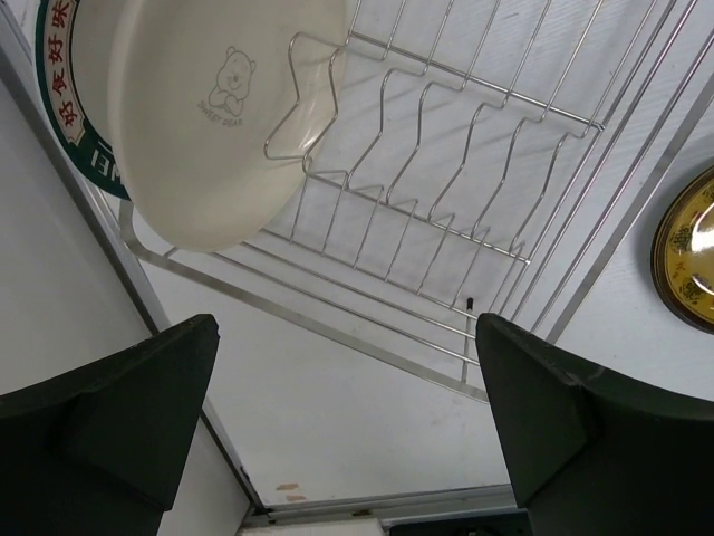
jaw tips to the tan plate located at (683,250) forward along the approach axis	13.9 cm
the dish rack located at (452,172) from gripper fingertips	23.8 cm
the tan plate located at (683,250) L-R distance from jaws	25.3 cm right
